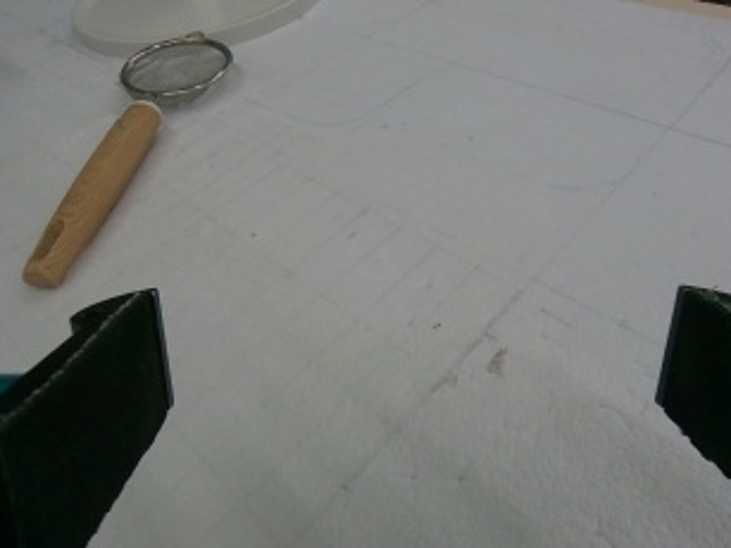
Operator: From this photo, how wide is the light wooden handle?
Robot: 1.9 cm.
